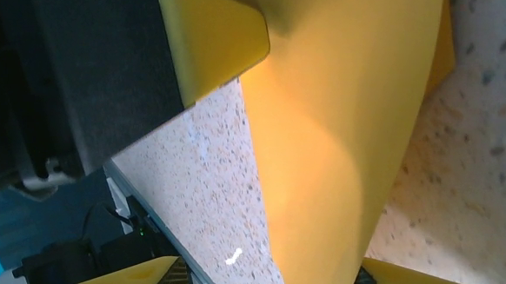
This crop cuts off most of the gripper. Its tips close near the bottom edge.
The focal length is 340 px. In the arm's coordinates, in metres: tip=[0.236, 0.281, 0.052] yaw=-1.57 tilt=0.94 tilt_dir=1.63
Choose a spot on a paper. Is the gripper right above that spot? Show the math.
Paper: at (345, 108)
Going straight down, the gripper lands at: (363, 212)
Error right in the image ≈ -0.012 m
Error up in the image ≈ 0.034 m
Image right, in the arm's axes = (cos(yaw), sin(yaw)) = (cos(-1.57), sin(-1.57)) = (0.001, -1.000)
Image up, in the arm's axes = (-sin(yaw), cos(yaw)) = (1.000, 0.001)
Move = error right × image right + error up × image up = -0.012 × (0.001, -1.000) + 0.034 × (1.000, 0.001) = (0.034, 0.012) m
Goal = tip + move = (0.236, 0.281) + (0.034, 0.012) = (0.270, 0.293) m
Distance to move = √(0.034² + 0.012²) = 0.036 m
Lined up (within 0.02 m)? 0.036 ≥ 0.02, so no
